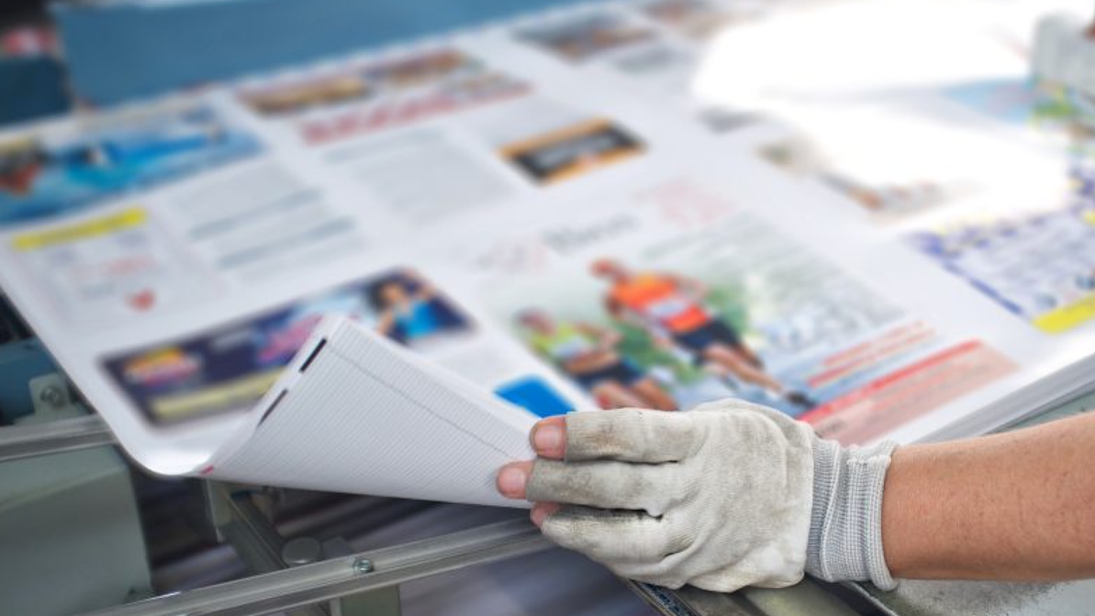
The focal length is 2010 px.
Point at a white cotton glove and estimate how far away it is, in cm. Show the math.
Location: (715, 499)
Endpoints: (529, 478), (878, 515)
Size in pixels = sqrt((878 - 529)**2 + (515 - 478)**2) = 351 px
Real size ~ 19.8 cm
Depth = focal length * real size / size in pixels = 2010 * 19.8 / 351 = 113.4 cm
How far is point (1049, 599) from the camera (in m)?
1.175
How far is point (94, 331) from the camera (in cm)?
140.2
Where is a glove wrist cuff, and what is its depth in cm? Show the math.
Location: (848, 514)
Endpoints: (848, 448), (848, 578)
Size in pixels = 578 - 448 = 130 px
Real size ~ 7.5 cm
Depth = focal length * real size / size in pixels = 2010 * 7.5 / 130 = 116.0 cm
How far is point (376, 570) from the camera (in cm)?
111.5
